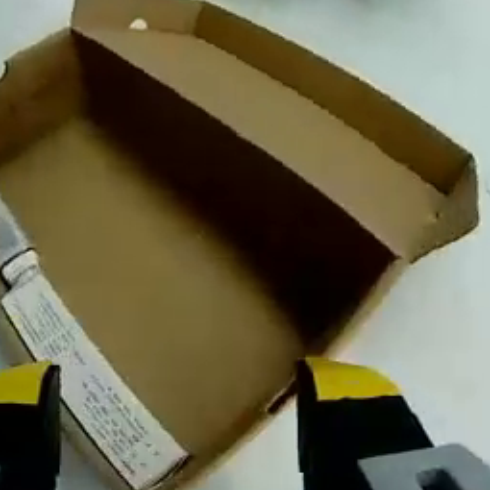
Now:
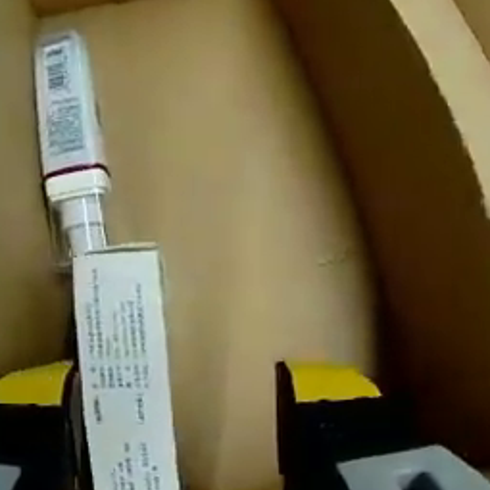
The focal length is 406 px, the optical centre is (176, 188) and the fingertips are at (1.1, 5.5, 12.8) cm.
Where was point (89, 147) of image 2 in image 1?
[20, 240]
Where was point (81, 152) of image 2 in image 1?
[16, 246]
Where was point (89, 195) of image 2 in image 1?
[30, 266]
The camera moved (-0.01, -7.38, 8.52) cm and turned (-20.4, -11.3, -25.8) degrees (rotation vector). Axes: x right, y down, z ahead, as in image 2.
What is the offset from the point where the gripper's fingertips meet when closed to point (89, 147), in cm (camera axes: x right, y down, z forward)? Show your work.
Match in image 1: (20, 240)
Lens distortion: small
Without the rotation = (20, 240) rotated by (20.4, 11.3, 25.8) degrees = (125, 43)
Shift in y = 43 - 147 = -104 px
Pixels from centre = 43 - 188 = -145 px
Depth = (focal length * move down - pixels from centre * move ahead) / shift = (406 * (-7.38) - (-145) * 8.52) / (-104) = (-2996.28 - (-1235.4)) / (-104) = -1760.88 / (-104) = 16.9 cm
Right of the camera = (x - centre x) * depth / focal length = (89 - 176) * 16.9 / 406 = -3.6 cm
Down from the camera = (y - centre y) * depth / focal length = (147 - 188) * 16.9 / 406 = -1.7 cm
Offset = (right, down, depth) - fingertips = (-3.6, -1.7, 16.9) - (1.1, 5.5, 12.8) = (-4.7, -7.2, 4.1) cm
Between the fingers? no
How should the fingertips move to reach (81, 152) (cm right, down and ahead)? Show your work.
Match in image 1: (16, 246)
Lens distortion: large, but it mostly cancels out here
Without the rotation = (16, 246) rotated by (20.4, 11.3, 25.8) degrees = (120, 47)
Shift in y = 47 - 152 = -105 px
Pixels from centre = 47 - 188 = -141 px
Depth = (focal length * move down - pixels from centre * move ahead) / shift = (406 * (-7.38) - (-141) * 8.52) / (-105) = (-2996.28 - (-1201.32)) / (-105) = -1794.96 / (-105) = 17.1 cm
Right of the camera = (x - centre x) * depth / focal length = (81 - 176) * 17.1 / 406 = -4.0 cm
Down from the camera = (y - centre y) * depth / focal length = (152 - 188) * 17.1 / 406 = -1.5 cm
Offset = (right, down, depth) - fingertips = (-4.0, -1.5, 17.1) - (1.1, 5.5, 12.8) = (-5.1, -7.0, 4.3) cm
Between the fingers? no
